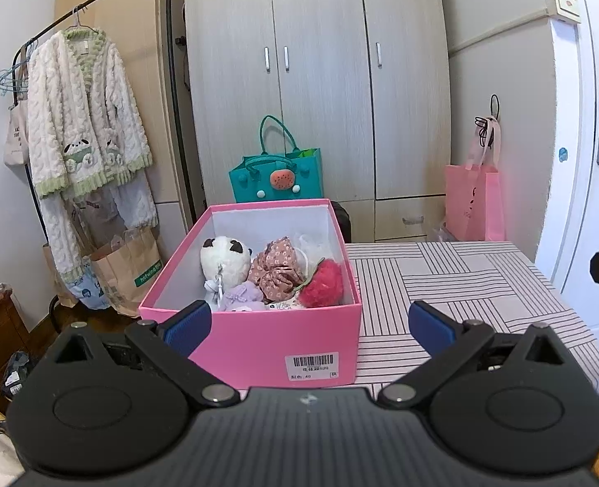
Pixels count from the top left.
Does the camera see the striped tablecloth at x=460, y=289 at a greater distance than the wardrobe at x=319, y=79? no
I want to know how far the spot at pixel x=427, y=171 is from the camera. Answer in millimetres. 1204 millimeters
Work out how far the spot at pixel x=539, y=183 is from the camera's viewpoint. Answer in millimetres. 608 millimeters
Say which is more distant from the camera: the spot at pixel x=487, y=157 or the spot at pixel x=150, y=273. the spot at pixel x=150, y=273
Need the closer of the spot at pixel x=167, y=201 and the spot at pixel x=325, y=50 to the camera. the spot at pixel x=325, y=50
